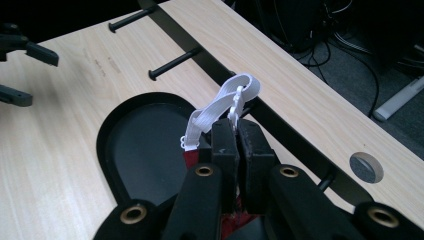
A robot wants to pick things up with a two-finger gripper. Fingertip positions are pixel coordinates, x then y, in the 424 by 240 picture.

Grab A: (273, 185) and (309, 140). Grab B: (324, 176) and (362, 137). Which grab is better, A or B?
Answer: A

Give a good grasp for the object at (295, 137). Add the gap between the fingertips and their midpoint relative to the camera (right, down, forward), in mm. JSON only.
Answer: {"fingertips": [[267, 181], [309, 138]], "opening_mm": 49, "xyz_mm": [55, 27, 153]}

